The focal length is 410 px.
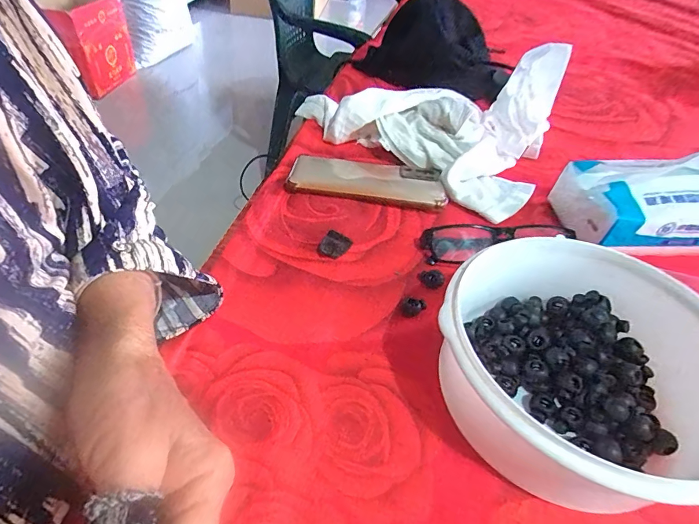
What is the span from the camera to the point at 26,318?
18.1 centimetres

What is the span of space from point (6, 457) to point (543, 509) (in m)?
0.275

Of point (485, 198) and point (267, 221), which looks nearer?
point (267, 221)

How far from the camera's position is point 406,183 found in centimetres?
44.8

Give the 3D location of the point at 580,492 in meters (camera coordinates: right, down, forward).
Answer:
(0.113, 0.114, 0.217)

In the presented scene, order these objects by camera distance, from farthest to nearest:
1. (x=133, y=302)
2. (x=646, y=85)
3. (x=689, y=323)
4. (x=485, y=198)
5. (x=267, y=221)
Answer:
(x=646, y=85)
(x=485, y=198)
(x=267, y=221)
(x=689, y=323)
(x=133, y=302)

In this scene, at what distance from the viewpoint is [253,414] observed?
0.263 meters

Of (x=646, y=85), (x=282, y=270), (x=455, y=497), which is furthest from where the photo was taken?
(x=646, y=85)

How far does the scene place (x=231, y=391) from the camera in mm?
271

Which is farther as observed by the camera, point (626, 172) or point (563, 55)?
point (563, 55)

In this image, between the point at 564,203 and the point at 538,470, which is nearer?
the point at 538,470

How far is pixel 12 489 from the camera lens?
0.555 ft

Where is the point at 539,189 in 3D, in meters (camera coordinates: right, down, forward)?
(0.206, -0.079, 0.478)

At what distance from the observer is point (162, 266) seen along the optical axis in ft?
0.867

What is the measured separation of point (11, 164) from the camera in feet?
0.616

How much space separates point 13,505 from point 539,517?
26.6 centimetres

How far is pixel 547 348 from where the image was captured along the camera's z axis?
29.5 centimetres

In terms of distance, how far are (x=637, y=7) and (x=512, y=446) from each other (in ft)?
3.701

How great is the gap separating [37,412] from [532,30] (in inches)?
40.10

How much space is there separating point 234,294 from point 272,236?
76mm

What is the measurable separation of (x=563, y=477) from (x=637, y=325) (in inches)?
5.43

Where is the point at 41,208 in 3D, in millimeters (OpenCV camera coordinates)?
(-169, -29, 212)

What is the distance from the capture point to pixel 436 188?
44.1 centimetres
